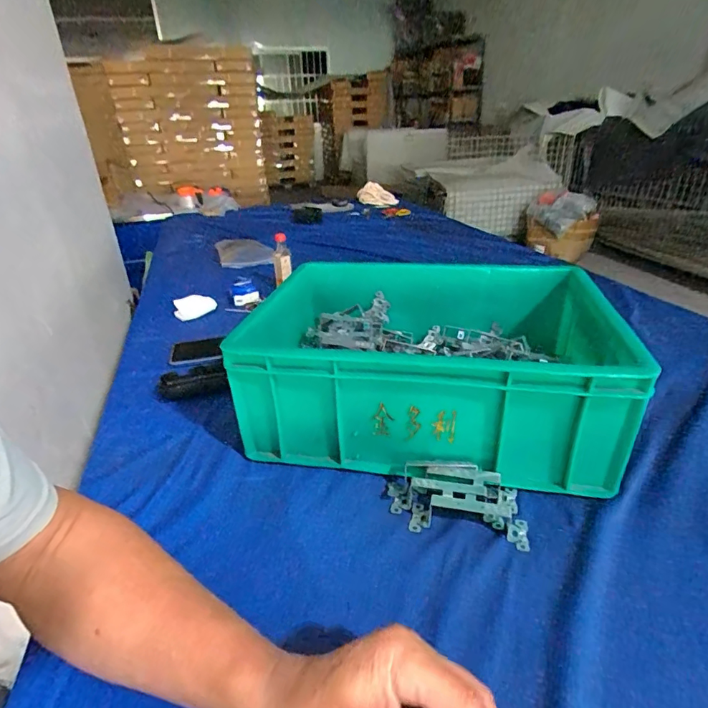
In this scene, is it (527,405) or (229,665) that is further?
(527,405)

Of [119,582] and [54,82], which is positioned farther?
[54,82]

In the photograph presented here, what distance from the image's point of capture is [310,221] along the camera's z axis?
62.35 inches

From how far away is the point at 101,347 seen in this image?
1.408 meters

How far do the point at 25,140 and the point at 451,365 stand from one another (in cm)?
131.1

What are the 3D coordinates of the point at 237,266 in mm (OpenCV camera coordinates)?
(-301, -225, 1169)

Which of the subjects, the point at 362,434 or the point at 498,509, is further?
the point at 362,434

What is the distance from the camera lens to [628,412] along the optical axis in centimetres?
39.6

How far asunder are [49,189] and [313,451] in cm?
121.8

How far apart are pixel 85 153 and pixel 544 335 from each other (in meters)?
1.509

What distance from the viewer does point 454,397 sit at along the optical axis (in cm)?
42.3

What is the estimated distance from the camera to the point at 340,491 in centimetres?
46.9

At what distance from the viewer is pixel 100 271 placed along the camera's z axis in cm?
144.4

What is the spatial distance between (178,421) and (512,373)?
41.8cm

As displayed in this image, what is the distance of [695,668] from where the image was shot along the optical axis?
32.6 cm

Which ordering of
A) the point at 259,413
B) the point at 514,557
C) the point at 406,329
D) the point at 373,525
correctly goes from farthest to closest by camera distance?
the point at 406,329 → the point at 259,413 → the point at 373,525 → the point at 514,557

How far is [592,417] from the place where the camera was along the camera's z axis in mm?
406

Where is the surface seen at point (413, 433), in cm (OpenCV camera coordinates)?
(6.0, 8.0, 45.6)

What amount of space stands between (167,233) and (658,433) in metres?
1.463

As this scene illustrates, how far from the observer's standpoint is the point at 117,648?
296 mm

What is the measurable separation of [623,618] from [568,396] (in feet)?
0.575

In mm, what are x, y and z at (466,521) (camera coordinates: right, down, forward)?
(105, 157, 425)

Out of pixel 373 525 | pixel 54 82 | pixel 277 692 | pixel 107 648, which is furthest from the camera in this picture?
pixel 54 82
